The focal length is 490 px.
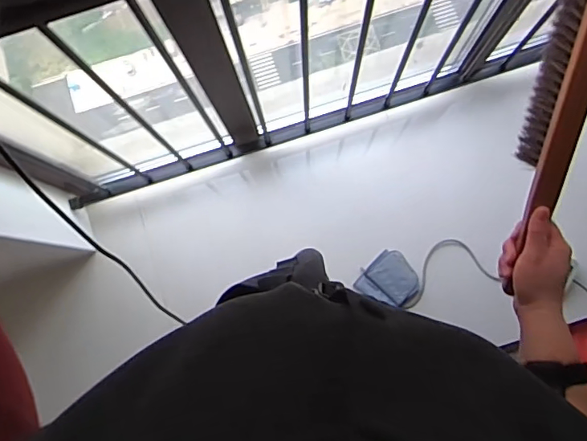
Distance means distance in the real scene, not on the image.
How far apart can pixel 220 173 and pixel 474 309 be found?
0.94 metres

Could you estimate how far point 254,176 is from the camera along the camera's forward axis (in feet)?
5.73

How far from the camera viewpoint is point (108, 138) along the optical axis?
1.30m

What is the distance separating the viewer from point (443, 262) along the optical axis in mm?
1522

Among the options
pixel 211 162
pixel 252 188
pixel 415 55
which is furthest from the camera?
pixel 252 188

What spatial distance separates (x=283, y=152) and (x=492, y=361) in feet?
4.83

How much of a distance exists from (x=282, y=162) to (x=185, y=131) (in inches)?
18.96

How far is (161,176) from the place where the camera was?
1.41m

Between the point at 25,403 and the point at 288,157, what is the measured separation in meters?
1.52

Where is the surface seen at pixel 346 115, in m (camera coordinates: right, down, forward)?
(0.153, -0.303, 1.394)

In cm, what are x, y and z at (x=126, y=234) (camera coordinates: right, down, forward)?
(-51.9, 4.5, 151.7)

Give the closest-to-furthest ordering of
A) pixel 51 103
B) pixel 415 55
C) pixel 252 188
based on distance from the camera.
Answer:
pixel 51 103 < pixel 415 55 < pixel 252 188

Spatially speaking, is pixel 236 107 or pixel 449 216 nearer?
pixel 236 107

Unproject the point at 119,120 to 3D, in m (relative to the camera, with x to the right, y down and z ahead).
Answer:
(-0.457, -0.262, 1.276)

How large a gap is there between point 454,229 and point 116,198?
1041 mm

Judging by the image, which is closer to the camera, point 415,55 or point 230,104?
point 230,104

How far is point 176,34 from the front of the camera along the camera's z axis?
0.85 metres

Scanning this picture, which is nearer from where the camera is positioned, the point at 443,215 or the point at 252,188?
the point at 443,215

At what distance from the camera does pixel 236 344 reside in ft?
0.89

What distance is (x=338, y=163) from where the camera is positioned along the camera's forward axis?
1774 mm

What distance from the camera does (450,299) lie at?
1.52m

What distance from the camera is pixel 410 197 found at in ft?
5.47

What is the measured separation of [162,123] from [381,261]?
0.74 m
